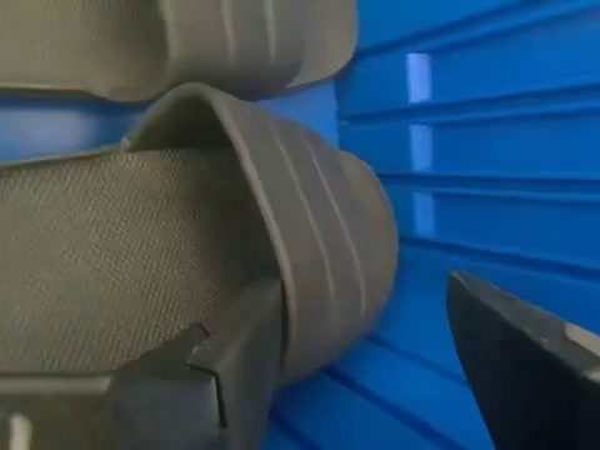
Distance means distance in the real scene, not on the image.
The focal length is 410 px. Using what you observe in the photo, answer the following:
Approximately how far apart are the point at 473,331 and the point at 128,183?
0.120 meters

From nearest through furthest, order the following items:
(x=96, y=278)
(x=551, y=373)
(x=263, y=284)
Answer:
(x=551, y=373)
(x=263, y=284)
(x=96, y=278)

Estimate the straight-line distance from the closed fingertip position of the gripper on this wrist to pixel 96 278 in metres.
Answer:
0.087

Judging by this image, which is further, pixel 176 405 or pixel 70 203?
pixel 70 203

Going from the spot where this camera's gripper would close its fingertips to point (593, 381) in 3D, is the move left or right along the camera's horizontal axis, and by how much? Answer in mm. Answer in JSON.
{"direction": "right", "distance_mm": 25}

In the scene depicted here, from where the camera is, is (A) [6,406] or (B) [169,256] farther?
(B) [169,256]

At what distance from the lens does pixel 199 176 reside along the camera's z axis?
0.155 meters

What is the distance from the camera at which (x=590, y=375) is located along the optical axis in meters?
0.055

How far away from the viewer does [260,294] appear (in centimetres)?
9.1

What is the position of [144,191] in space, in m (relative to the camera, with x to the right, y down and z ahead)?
(-0.055, -0.012, 0.147)

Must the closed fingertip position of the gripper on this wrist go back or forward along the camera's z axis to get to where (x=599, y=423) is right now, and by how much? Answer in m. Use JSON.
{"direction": "back", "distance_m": 0.055}

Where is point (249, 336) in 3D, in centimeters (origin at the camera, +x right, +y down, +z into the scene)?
(-0.9, 2.1, 7.6)

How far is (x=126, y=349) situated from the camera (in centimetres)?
13.6

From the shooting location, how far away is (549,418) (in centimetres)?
6.3

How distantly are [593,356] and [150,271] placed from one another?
127 mm

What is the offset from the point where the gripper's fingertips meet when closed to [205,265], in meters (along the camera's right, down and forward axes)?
(-0.050, -0.003, 0.041)

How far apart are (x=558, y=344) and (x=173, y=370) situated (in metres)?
0.060

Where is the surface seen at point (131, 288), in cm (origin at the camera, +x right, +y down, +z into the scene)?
(-5.7, 2.1, 13.9)

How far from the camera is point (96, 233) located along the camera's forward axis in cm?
13.8

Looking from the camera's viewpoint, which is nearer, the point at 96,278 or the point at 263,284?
the point at 263,284

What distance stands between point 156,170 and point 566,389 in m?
0.136

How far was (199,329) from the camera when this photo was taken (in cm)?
7.3

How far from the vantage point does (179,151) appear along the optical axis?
0.503ft

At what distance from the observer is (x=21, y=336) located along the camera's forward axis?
0.125 metres

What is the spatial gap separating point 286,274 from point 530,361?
0.190 feet

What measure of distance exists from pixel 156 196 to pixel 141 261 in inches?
0.94

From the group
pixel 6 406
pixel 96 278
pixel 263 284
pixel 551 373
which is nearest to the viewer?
pixel 6 406
